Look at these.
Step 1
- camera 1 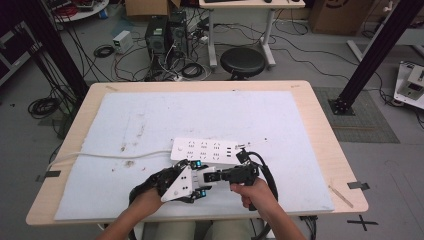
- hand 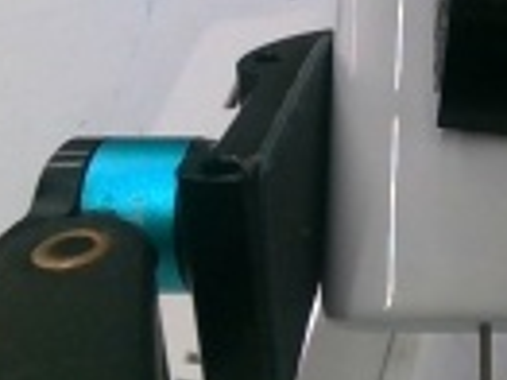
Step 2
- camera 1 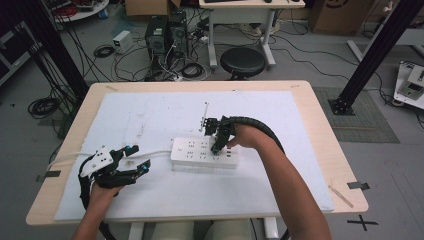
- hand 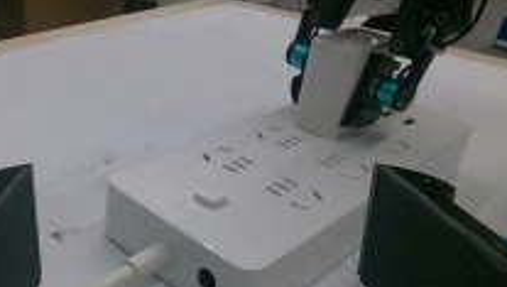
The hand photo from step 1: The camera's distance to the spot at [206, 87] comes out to 26 centimetres.
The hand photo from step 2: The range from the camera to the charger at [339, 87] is 29 centimetres.
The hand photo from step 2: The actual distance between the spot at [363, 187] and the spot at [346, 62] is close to 7 centimetres.
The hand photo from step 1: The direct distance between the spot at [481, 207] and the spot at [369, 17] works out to 3 centimetres.
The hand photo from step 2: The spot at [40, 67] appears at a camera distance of 43 centimetres.
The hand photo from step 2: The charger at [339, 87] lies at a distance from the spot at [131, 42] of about 29 centimetres.
